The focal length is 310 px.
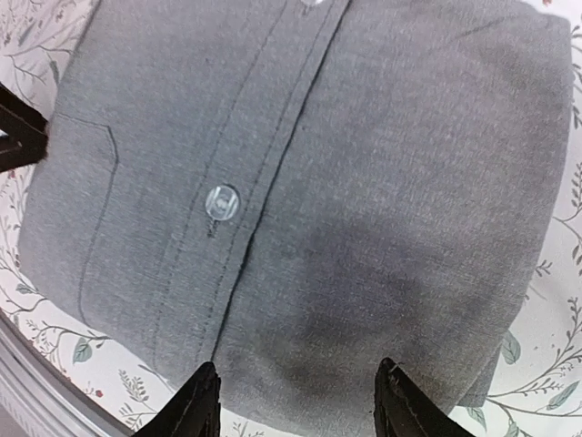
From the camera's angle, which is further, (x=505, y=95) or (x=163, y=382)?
(x=163, y=382)

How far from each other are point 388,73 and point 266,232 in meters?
0.07

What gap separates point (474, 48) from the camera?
0.10 m

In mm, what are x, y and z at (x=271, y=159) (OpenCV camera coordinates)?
(-7, -19, 101)

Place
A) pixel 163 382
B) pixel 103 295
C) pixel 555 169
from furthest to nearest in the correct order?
pixel 163 382 → pixel 103 295 → pixel 555 169

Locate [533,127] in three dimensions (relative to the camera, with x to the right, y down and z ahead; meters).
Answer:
(0.091, -0.034, 0.089)

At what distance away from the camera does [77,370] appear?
16.7 centimetres

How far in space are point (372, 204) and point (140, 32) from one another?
0.13 metres

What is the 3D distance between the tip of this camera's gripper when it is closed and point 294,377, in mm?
17

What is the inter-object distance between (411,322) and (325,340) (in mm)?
32

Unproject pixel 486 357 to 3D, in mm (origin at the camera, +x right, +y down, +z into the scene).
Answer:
(73, 53, 94)

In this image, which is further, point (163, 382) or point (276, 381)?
point (163, 382)

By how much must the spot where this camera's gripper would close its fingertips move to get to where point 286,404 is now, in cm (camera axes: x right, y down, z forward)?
(-0.4, 2.3, 1.6)

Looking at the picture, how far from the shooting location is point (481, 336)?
0.09 metres

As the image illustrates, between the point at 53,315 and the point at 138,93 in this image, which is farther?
the point at 53,315

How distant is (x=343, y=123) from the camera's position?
0.335 ft

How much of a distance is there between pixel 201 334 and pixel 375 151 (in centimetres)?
9.1

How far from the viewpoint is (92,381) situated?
16.4 centimetres

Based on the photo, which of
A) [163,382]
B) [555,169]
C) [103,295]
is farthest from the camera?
[163,382]

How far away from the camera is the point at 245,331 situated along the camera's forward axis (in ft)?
0.35

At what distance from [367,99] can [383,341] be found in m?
0.09

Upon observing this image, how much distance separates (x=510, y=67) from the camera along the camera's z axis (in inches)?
3.66

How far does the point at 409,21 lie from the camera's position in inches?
3.95

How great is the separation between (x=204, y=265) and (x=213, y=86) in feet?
0.22

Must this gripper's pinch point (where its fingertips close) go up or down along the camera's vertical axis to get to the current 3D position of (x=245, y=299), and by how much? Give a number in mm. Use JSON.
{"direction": "up", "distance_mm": 23}

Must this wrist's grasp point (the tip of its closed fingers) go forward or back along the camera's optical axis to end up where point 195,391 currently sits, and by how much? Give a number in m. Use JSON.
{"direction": "back", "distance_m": 0.021}

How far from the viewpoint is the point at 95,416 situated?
0.17 m
